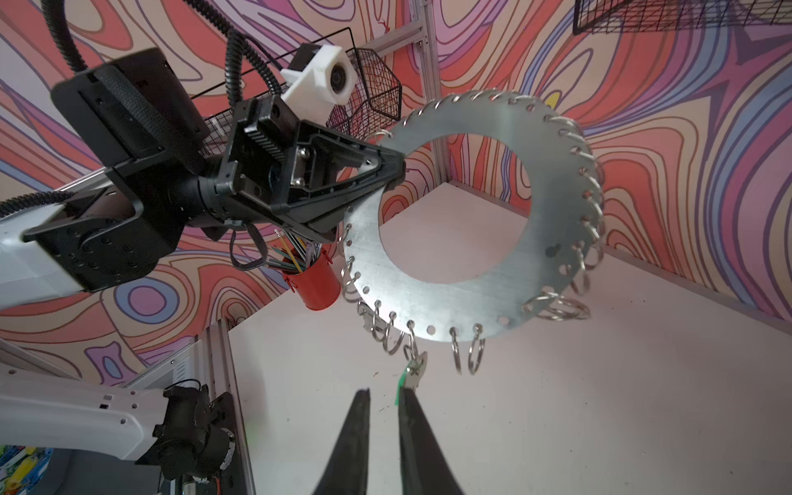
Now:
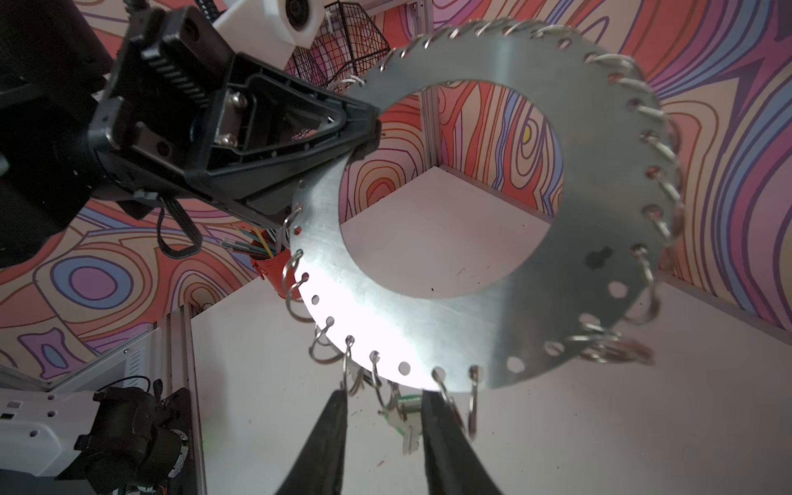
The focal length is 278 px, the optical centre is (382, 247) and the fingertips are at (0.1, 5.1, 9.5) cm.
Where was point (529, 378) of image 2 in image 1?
[511, 328]
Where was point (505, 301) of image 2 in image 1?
[495, 281]
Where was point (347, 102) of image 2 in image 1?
[381, 150]
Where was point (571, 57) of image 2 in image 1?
[535, 117]
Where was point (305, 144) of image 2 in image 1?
[352, 182]
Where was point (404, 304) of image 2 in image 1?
[429, 288]
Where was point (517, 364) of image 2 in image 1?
[504, 320]
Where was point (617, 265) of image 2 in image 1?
[564, 254]
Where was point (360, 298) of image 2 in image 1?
[398, 286]
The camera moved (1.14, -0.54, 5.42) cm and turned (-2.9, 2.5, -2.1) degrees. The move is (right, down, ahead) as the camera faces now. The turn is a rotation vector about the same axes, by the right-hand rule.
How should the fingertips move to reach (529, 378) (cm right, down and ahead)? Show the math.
Match in image 1: (511, 328)
Lens distortion: small
With the camera's turn undone = (511, 328) rotated by (2.9, -2.5, 2.1) degrees = (492, 316)
Disparity in y = 316 - 378 = -62 px
Pixels from centre = 316 - 247 = 69 px
Depth = (focal length * move down - pixels from centre * move ahead) / disparity = (278 * (-0.54) - 69 * 5.42) / (-62) = (-150.12 - 373.98) / (-62) = -524.1 / (-62) = 8.5 cm
Right of the camera ~ 4.5 cm
Down from the camera ~ 3.7 cm
Offset = (right, down, depth) - fingertips = (4.5, 3.7, 8.5) - (0.1, 5.1, 9.5) = (4.4, -1.4, -1.0) cm
Between the fingers? maybe
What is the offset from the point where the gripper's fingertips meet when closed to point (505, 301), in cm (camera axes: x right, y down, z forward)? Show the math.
Match in image 1: (495, 281)
Lens distortion: small
With the camera's turn undone = (495, 281) rotated by (2.9, -2.5, 2.1) degrees = (480, 270)
Disparity in y = 270 - 301 = -31 px
Pixels from centre = 270 - 247 = 23 px
Depth = (focal length * move down - pixels from centre * move ahead) / disparity = (278 * (-0.54) - 23 * 5.42) / (-31) = (-150.12 - 124.66) / (-31) = -274.78 / (-31) = 8.9 cm
Right of the camera = (x - centre x) * depth / focal length = (505 - 382) * 8.9 / 278 = 3.9 cm
Down from the camera = (y - centre y) * depth / focal length = (301 - 247) * 8.9 / 278 = 1.7 cm
Offset = (right, down, depth) - fingertips = (3.9, 1.7, 8.9) - (0.1, 5.1, 9.5) = (3.8, -3.4, -0.6) cm
Between the fingers? no
